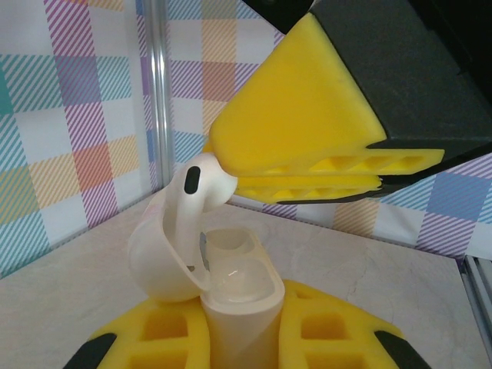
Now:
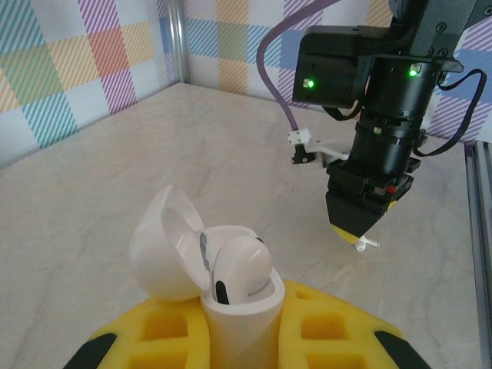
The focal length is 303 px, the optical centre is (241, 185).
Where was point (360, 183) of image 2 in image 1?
moved
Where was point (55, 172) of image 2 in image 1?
[15, 312]
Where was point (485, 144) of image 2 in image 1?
[475, 259]
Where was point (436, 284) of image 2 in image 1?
out of view
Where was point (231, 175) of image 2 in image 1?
hidden
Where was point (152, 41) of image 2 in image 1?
[138, 152]
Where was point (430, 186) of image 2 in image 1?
[437, 317]
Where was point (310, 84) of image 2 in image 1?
moved
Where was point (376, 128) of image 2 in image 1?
moved
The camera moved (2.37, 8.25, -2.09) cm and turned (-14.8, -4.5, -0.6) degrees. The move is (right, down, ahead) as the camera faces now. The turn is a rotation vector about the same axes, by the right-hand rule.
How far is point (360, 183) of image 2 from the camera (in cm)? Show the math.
In image 1: it moved, so can't triangulate
Depth ≈ 28.6 cm
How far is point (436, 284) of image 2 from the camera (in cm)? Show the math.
In image 1: out of view, so can't triangulate
Depth ≈ 33.8 cm
